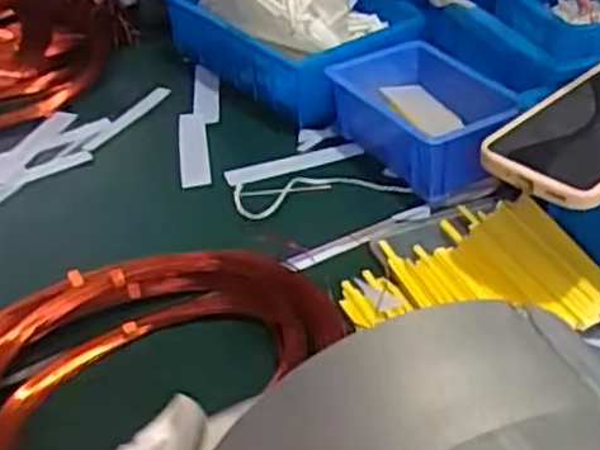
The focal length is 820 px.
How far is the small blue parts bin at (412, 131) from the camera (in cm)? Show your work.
Opposite edges: (326, 71), (481, 161)
Actual size ≈ 13.9 cm
Size in pixels = √((481 − 326)² + (161 − 71)²) = 179 px
Depth = focal length × actual size ÷ size in pixels = 820 × 13.9 ÷ 179 = 63.7 cm
